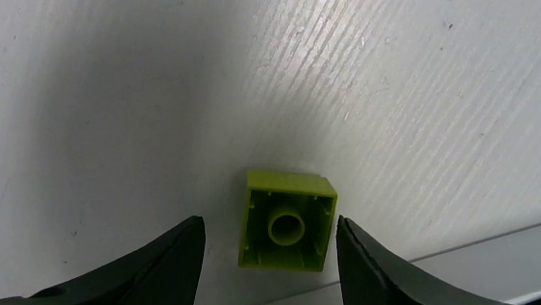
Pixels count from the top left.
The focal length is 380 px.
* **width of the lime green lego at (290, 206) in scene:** 3.1 cm.
